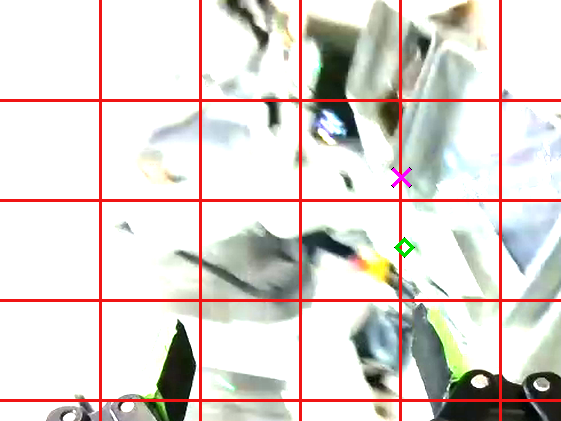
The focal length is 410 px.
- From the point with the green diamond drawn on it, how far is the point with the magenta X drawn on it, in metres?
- 0.35 m.
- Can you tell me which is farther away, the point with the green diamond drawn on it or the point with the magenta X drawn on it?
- The point with the green diamond drawn on it.
